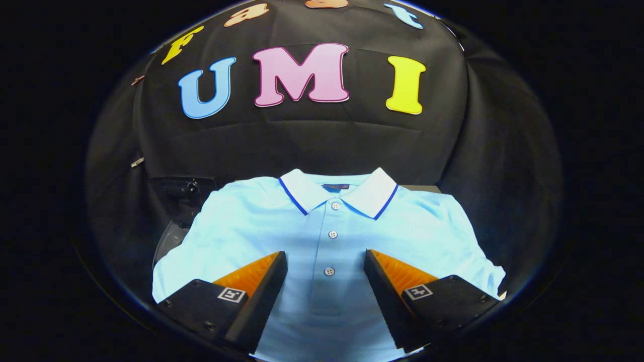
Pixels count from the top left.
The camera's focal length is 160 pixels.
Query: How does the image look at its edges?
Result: The edges are dark, with a round fisheye vignette around the scene.
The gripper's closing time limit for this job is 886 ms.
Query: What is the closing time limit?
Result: The gripper's closing time limit is 886 ms.
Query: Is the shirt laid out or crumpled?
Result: The shirt is laid out mostly flat with its collar toward the top.
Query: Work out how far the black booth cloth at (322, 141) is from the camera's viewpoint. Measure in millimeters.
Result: 629 millimetres.
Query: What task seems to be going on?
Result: The gripper seems to be handling a polo shirt, perhaps to fold it.
